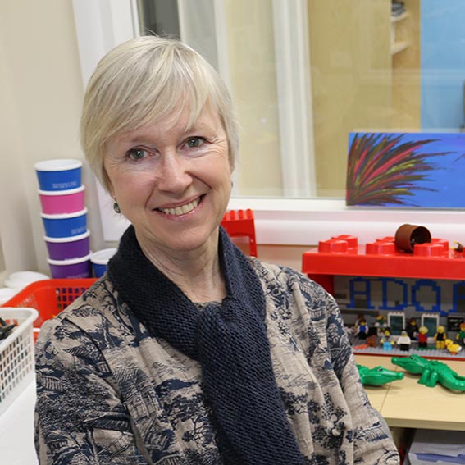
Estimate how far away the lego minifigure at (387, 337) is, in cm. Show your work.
Edge pixels: (384, 328), (389, 351)
Actual size ≈ 4.1 cm
Apparent size = √((389 − 384)² + (351 − 328)²) = 24 px
Focal length ≈ 1260 px
Depth = focal length × actual size / apparent size = 1260 × 4.1 / 24 = 215.2 cm
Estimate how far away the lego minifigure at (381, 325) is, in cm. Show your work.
Edge pixels: (377, 315), (383, 332)
Actual size ≈ 3.2 cm
Apparent size = √((383 − 377)² + (332 − 315)²) = 18 px
Depth = focal length × actual size / apparent size = 1260 × 3.2 / 18 = 224.0 cm
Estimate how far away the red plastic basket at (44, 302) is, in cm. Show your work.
Edge pixels: (3, 306), (96, 278)
Actual size ≈ 19.3 cm
Apparent size = √((96 − 3)² + (306 − 278)²) = 97 px
Depth = focal length × actual size / apparent size = 1260 × 19.3 / 97 = 250.7 cm
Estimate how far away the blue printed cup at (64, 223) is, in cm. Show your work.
Edge pixels: (43, 227), (87, 222)
Actual size ≈ 8.9 cm
Apparent size = √((87 − 43)² + (227 − 222)²) = 44 px
Depth = focal length × actual size / apparent size = 1260 × 8.9 / 44 = 254.9 cm
